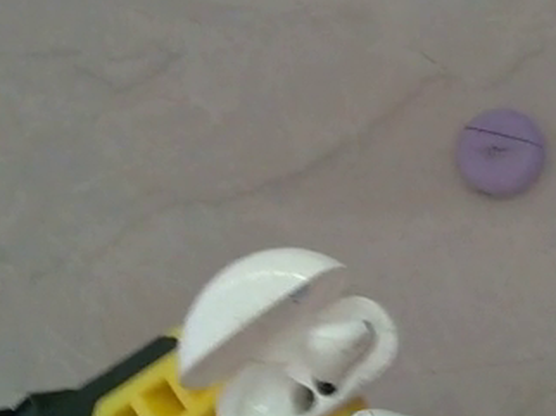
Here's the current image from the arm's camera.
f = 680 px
Which direction, left or right, would you tug the purple disc to get it nearer the middle of the image?
A. left
B. right
A. left
Would you be wrong to say the purple disc is in neither the centre nor the right of the picture?
A. no
B. yes
B. yes
